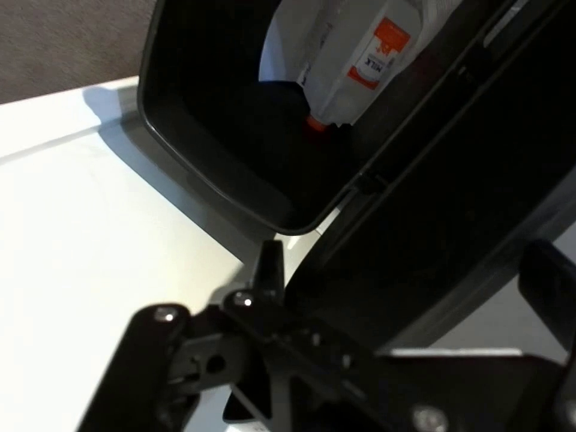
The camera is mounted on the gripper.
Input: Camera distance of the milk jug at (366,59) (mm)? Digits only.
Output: 700
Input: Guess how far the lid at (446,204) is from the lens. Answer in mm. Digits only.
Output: 352
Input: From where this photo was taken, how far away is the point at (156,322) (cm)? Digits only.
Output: 10.6
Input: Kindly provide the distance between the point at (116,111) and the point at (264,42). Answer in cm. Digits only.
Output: 31.0
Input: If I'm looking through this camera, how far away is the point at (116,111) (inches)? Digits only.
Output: 22.7
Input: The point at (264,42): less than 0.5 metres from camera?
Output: No.
